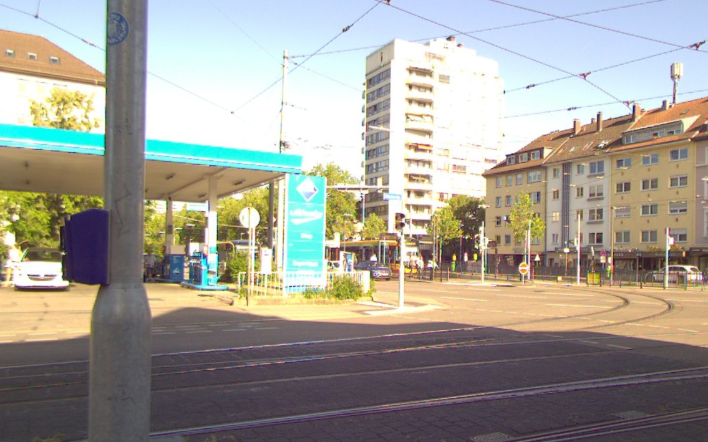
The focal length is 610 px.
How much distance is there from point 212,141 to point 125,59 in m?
22.0

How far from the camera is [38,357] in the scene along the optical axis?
26.3ft

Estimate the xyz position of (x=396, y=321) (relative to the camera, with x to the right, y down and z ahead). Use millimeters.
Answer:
(928, 2100, 13136)

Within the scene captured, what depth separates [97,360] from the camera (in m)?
7.87

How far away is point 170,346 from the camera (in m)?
9.07

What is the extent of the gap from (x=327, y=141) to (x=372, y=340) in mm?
23370

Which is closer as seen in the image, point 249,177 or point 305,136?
point 249,177

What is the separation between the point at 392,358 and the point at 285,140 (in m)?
25.8

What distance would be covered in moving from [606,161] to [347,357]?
232 feet

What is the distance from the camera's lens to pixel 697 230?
61055 millimetres

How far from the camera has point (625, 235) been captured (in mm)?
68666

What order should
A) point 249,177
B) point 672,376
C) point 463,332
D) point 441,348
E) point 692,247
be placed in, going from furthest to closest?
point 692,247 > point 249,177 > point 463,332 > point 441,348 > point 672,376

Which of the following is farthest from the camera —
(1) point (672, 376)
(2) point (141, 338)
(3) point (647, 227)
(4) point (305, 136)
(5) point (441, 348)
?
(3) point (647, 227)

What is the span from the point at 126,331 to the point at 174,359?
13.1 feet

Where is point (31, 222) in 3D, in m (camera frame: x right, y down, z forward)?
(-23.25, 0.15, 45.94)

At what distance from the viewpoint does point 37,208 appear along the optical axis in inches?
1713

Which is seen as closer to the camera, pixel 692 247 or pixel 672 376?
pixel 672 376

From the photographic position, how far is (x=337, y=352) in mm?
8498

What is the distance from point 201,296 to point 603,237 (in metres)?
62.5

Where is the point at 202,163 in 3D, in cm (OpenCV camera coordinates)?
(-582, -213, 2428)

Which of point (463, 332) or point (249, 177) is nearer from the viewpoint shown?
point (463, 332)

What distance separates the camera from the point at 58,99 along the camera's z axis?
54.1 m

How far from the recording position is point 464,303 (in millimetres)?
19306
